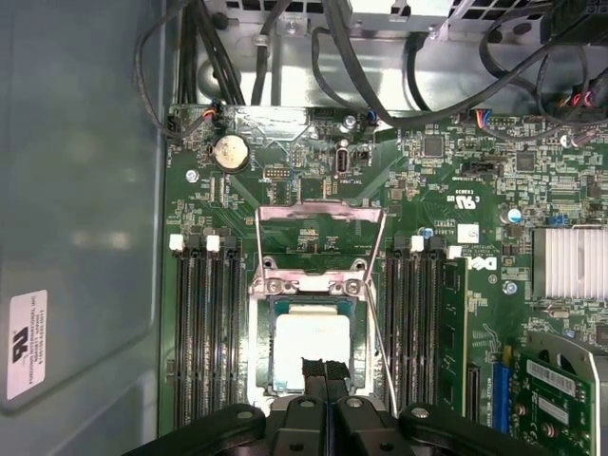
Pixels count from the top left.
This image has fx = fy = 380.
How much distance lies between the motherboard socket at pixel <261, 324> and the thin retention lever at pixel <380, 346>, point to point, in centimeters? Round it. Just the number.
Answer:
7
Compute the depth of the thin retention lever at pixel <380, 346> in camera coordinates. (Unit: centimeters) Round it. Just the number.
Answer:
23
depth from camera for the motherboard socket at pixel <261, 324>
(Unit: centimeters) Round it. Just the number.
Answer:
23
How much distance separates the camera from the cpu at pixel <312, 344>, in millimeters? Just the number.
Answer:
221
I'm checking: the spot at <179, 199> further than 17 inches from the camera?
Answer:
No.
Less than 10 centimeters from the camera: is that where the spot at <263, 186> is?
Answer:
No.
